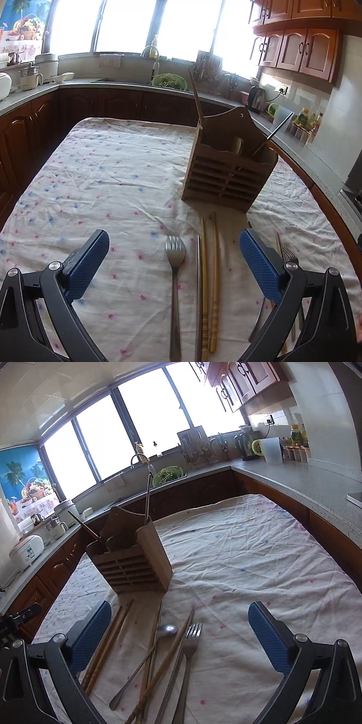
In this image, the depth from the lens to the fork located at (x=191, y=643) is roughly 21.0 centimeters.
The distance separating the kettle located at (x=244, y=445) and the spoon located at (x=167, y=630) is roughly 136.7 centimeters.
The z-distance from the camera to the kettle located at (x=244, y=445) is 112.5 centimeters.
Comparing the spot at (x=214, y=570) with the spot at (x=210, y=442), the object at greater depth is the spot at (x=210, y=442).
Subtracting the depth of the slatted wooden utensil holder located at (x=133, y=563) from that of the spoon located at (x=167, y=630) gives -6.6 centimeters.
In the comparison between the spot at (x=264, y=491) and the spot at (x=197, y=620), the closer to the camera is the spot at (x=197, y=620).
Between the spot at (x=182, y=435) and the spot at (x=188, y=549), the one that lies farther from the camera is the spot at (x=182, y=435).
